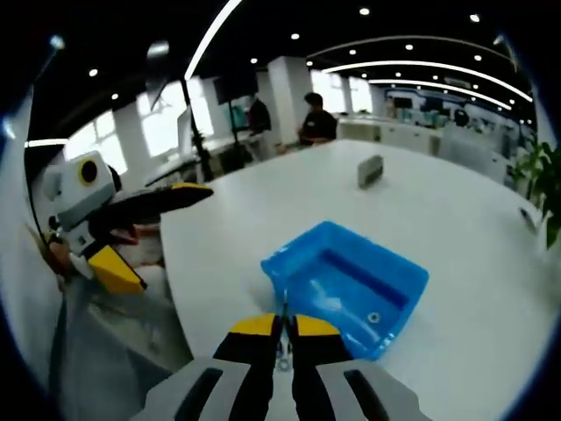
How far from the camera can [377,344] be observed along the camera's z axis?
0.498 ft

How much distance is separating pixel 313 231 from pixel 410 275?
0.144 meters

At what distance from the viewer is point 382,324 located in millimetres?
169

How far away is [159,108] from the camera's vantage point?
2.619 metres

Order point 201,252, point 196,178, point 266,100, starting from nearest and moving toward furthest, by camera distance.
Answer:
point 201,252, point 196,178, point 266,100

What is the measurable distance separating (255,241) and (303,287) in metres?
0.143

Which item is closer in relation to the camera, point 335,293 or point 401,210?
point 335,293

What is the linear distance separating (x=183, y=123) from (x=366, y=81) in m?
6.658

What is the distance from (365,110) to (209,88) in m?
4.147

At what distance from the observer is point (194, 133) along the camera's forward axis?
78.9cm

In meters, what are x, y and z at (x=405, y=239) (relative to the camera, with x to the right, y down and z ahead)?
(0.218, 0.025, 0.281)

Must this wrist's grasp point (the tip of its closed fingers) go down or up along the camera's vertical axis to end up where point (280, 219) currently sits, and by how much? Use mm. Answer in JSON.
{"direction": "up", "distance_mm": 73}

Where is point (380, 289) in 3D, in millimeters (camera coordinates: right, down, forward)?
(126, 84, 207)

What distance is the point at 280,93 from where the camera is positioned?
3.242 meters

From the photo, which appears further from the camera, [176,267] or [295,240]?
[176,267]

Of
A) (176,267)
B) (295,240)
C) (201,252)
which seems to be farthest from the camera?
(201,252)

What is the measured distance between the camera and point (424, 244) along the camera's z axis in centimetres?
25.9

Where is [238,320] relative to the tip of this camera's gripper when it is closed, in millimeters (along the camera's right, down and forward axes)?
(-61, 60, 86)

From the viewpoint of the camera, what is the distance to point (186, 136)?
0.723 m

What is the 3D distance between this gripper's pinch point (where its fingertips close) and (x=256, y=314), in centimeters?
11.2

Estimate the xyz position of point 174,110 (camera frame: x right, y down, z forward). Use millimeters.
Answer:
(-2238, -2381, 2823)

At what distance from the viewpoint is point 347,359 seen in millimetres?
55

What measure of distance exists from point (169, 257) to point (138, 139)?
3992mm

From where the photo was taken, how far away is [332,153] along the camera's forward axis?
2.655 ft

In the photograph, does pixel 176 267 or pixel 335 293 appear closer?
pixel 335 293

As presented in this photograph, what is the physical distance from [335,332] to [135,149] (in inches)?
170.56

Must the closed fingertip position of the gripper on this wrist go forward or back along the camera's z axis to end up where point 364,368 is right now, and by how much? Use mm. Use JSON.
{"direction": "back", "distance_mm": 79}
